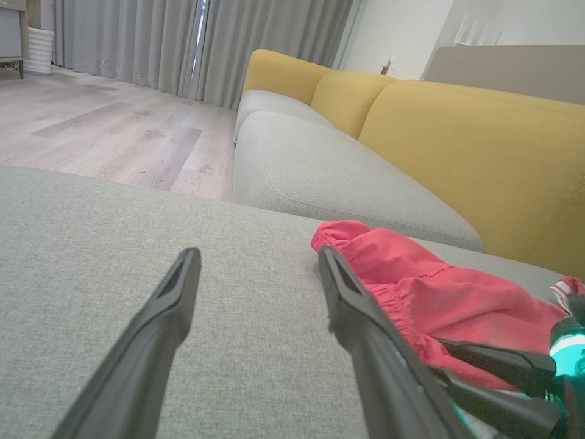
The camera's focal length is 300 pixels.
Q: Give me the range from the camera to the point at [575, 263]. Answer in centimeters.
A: The point at [575, 263] sits about 72 centimeters away.
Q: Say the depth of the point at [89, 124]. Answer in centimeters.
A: Looks like 159 centimeters.
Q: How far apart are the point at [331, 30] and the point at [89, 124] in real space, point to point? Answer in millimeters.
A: Roughly 2693 millimeters in a straight line.
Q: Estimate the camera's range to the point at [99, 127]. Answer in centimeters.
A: It's roughly 161 centimeters from the lens.
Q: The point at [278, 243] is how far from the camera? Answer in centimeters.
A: 33 centimeters, roughly.
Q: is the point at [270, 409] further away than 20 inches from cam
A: No
